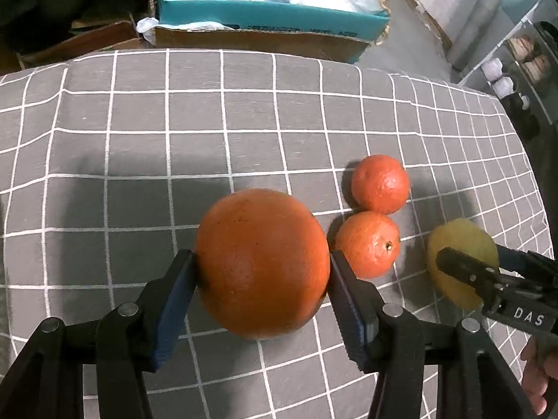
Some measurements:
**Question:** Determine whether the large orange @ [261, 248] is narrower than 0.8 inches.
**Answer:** No.

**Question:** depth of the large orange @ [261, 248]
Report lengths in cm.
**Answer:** ~9.2 centimeters.

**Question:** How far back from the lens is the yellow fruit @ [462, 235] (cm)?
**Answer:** ~17.9 centimeters.

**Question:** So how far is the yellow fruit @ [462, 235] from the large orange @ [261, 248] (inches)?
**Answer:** ~7.3 inches.

